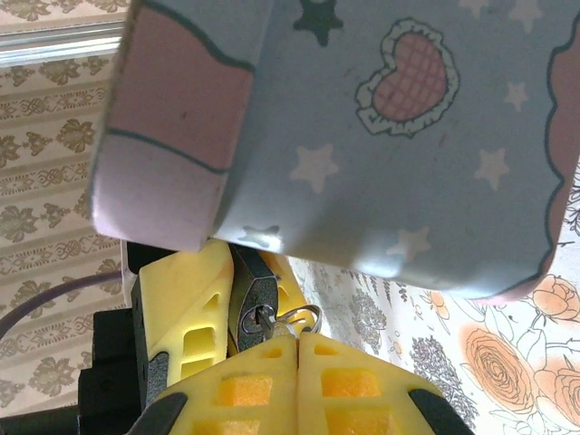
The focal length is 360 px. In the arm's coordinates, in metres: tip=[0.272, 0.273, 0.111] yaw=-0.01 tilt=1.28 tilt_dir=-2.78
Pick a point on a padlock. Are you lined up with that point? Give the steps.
Padlock: at (249, 294)
Where the gripper would land if lowered straight down: (577, 256)
Offset right in the picture ≈ -0.022 m
Offset up in the picture ≈ 0.000 m
Picture right, in the arm's axes = (cos(yaw), sin(yaw)) = (cos(-0.01), sin(-0.01)) = (1.000, -0.010)
Picture up, in the arm's axes = (-sin(yaw), cos(yaw)) = (0.010, 1.000)
Move = offset right × picture right + offset up × picture up = -0.022 × (1.000, -0.010) + 0.000 × (0.010, 1.000) = (-0.022, 0.000) m
Goal = tip + move = (0.272, 0.273) + (-0.022, 0.000) = (0.250, 0.273) m
Length of the move = √((-0.022)² + 0.000²) = 0.022 m
Lined up (within 0.02 m)? 0.022 ≥ 0.02, so no
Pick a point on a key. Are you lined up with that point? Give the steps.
Key: at (272, 319)
Where the gripper would land if lowered straight down: (577, 256)
Offset right in the picture ≈ -0.019 m
Offset up in the picture ≈ -0.013 m
Picture right, in the arm's axes = (cos(yaw), sin(yaw)) = (cos(-0.01), sin(-0.01)) = (1.000, -0.010)
Picture up, in the arm's axes = (-sin(yaw), cos(yaw)) = (0.010, 1.000)
Move = offset right × picture right + offset up × picture up = -0.019 × (1.000, -0.010) + (-0.013) × (0.010, 1.000) = (-0.019, -0.013) m
Goal = tip + move = (0.272, 0.273) + (-0.019, -0.013) = (0.253, 0.260) m
Length of the move = √((-0.019)² + (-0.013)²) = 0.023 m
Lined up (within 0.02 m)? 0.023 ≥ 0.02, so no
